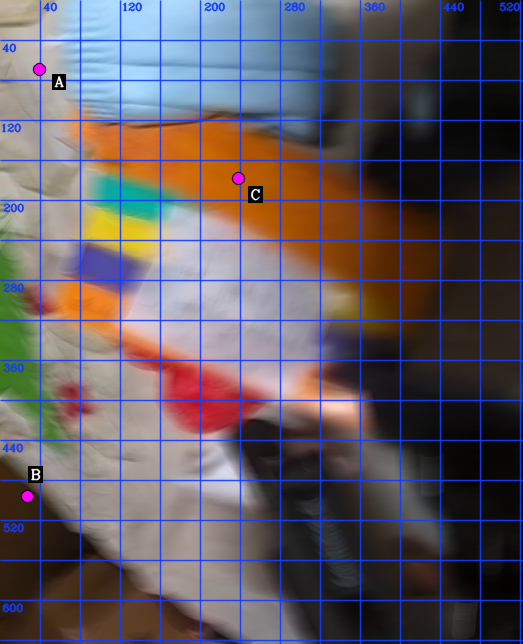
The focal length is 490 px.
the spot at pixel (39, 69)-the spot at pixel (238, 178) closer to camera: The spot at pixel (238, 178).
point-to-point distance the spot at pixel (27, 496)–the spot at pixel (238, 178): 979 mm.
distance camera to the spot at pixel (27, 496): 877 mm.
